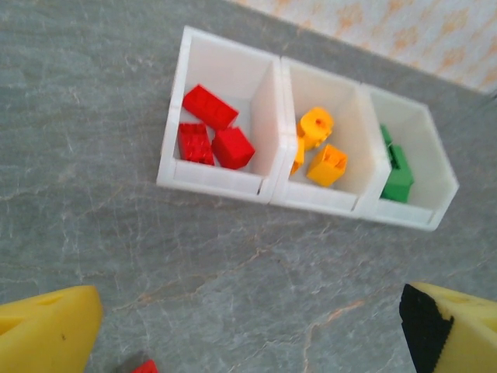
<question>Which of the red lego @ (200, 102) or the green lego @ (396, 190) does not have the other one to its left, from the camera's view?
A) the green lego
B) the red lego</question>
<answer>B</answer>
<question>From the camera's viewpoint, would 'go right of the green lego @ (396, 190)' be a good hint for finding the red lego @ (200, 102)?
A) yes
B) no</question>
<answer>B</answer>
